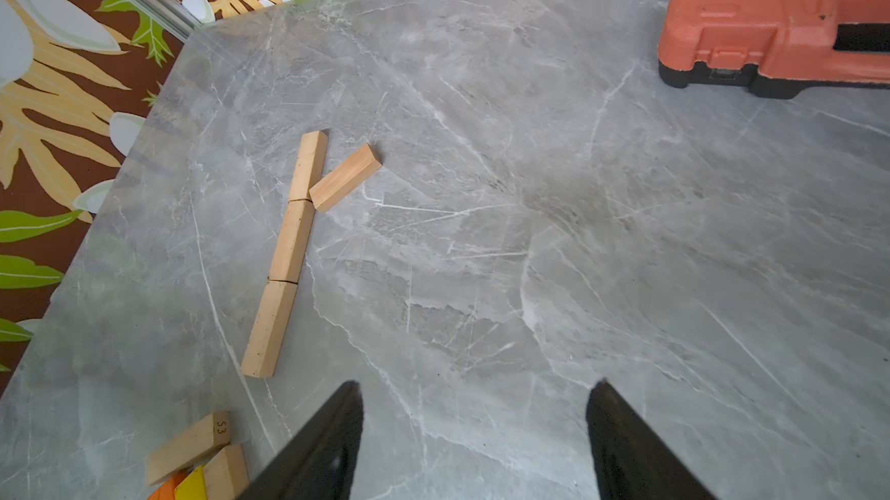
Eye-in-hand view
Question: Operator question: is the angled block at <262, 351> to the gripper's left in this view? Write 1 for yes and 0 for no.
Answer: 1

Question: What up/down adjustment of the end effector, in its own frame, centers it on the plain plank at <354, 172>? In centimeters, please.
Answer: 3.4 centimeters down.

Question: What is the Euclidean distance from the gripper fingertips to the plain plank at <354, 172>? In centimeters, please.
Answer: 27.9 centimeters.

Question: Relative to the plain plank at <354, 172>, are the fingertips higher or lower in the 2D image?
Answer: Lower.

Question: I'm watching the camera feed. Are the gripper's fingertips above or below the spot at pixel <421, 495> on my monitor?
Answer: Above.

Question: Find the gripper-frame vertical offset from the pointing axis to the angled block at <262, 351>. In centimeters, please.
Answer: 15.0 centimeters down.

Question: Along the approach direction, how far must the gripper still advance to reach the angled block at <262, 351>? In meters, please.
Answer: 0.148 meters.

